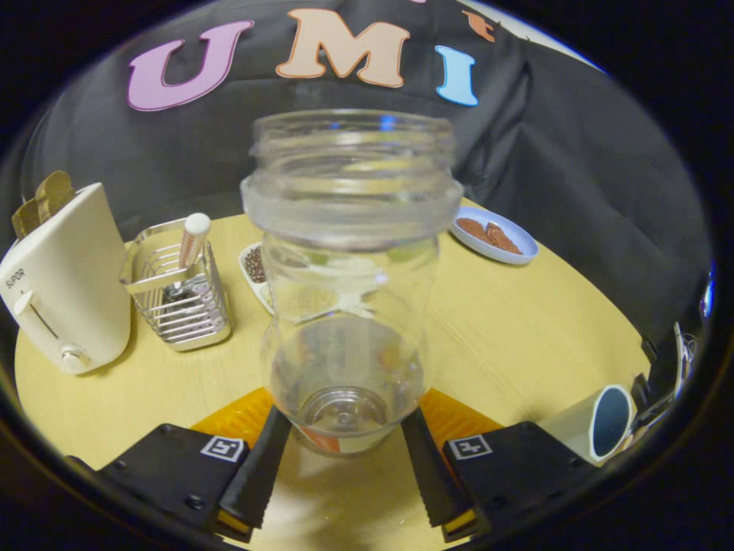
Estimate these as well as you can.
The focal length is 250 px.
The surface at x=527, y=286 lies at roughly 35.2 centimeters from the camera.
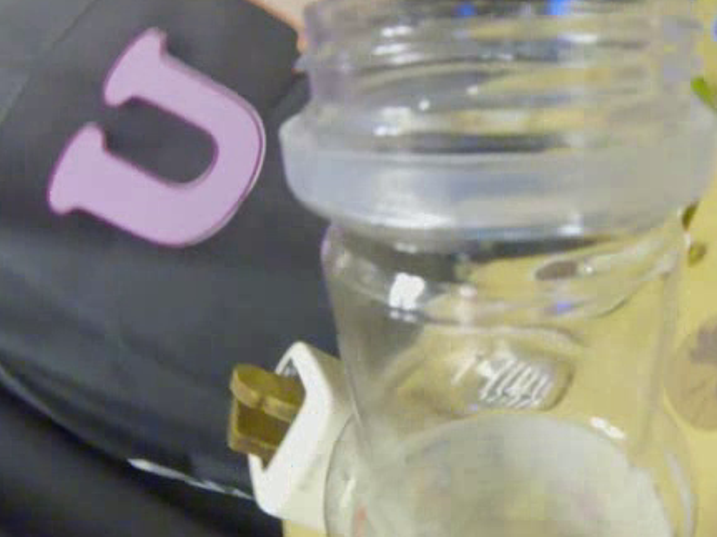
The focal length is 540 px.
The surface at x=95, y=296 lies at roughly 77.0 centimeters from the camera.
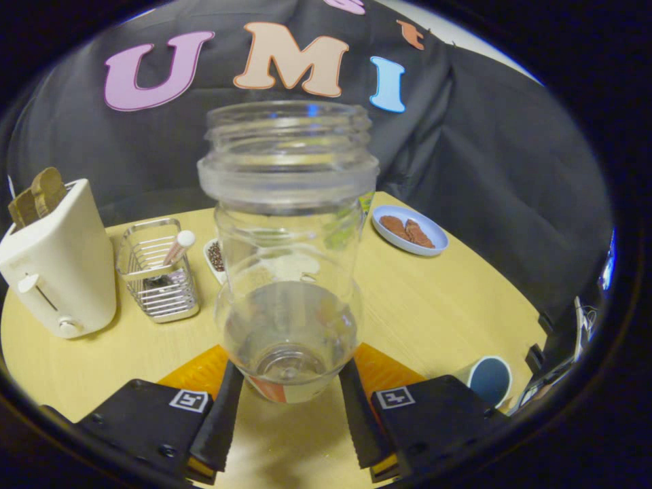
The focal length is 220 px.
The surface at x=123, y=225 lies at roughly 31.3 centimeters from the camera.
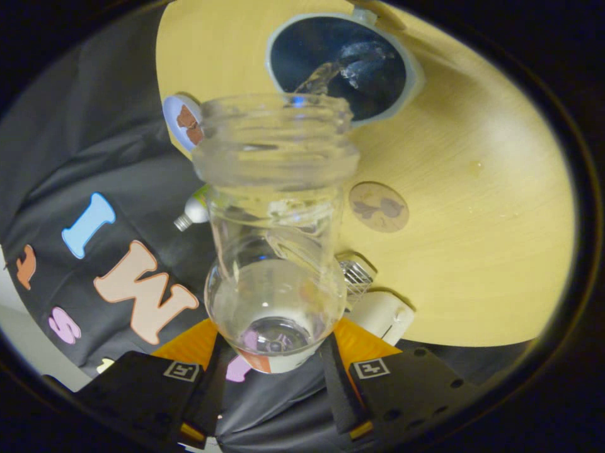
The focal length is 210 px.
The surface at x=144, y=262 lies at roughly 56.3 centimeters from the camera.
